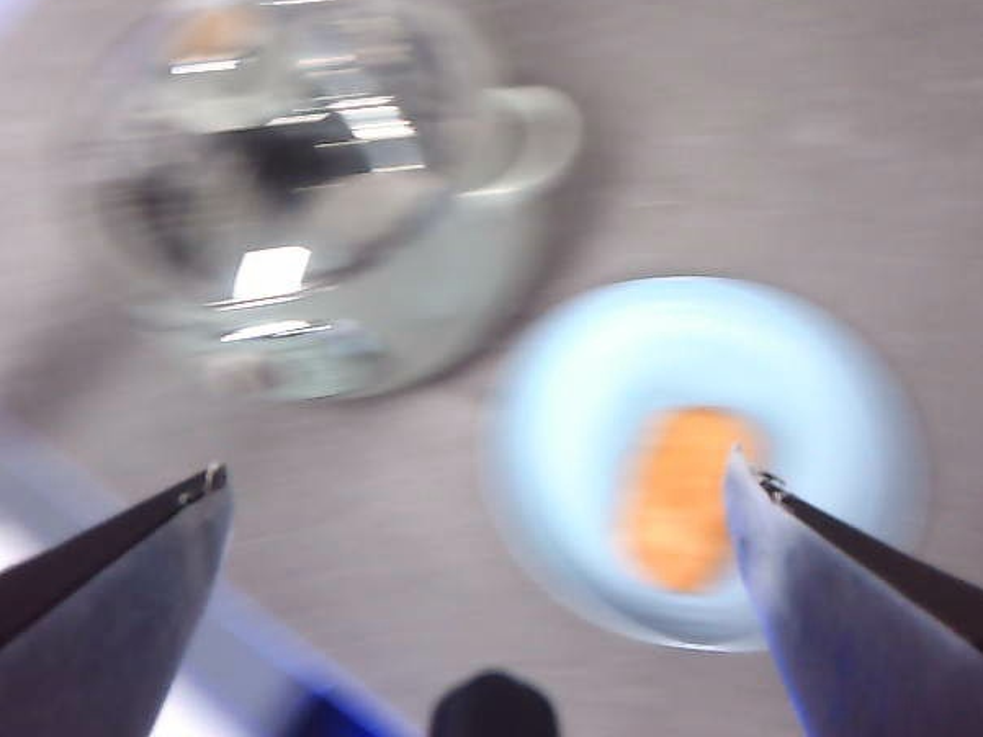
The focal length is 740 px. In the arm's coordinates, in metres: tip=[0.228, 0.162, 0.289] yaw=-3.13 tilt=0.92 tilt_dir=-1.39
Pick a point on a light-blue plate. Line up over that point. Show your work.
Light-blue plate: at (630, 352)
Going straight down, the gripper lands at: (593, 675)
Offset right in the image ≈ 0.034 m
Offset up in the image ≈ 0.170 m
Image right, in the arm's axes = (cos(yaw), sin(yaw)) = (cos(-3.13), sin(-3.13)) = (-1.000, -0.012)
Image up, in the arm's axes = (-sin(yaw), cos(yaw)) = (0.012, -1.000)
Move = offset right × image right + offset up × image up = 0.034 × (-1.000, -0.012) + 0.170 × (0.012, -1.000) = (-0.032, -0.170) m
New position = tip + move = (0.228, 0.162) + (-0.032, -0.170) = (0.196, -0.008) m
Distance to move = √((-0.032)² + (-0.170)²) = 0.173 m
Lined up before moving (within 0.02 m)? 0.173 ≥ 0.02, so no
